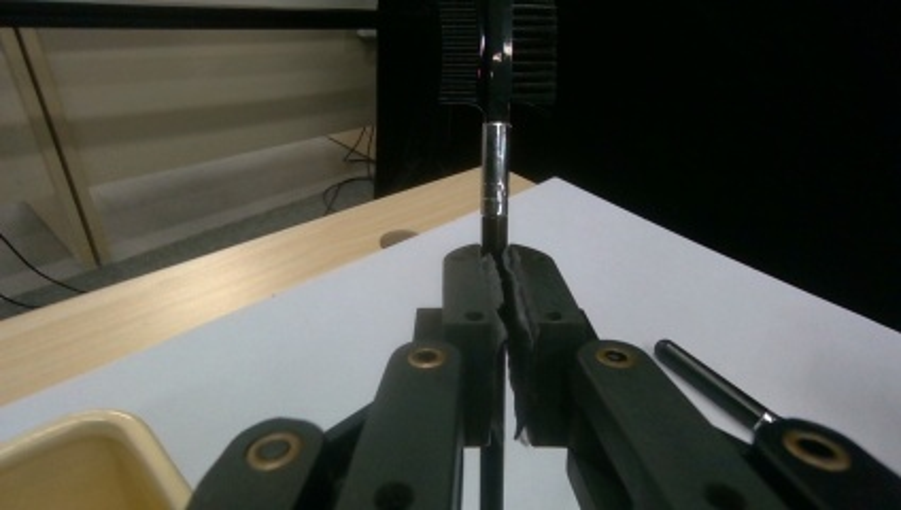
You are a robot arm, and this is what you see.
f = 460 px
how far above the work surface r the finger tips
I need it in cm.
16.5 centimetres.
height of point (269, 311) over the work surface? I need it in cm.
0.0 centimetres.
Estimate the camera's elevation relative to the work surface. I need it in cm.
23.3 centimetres.
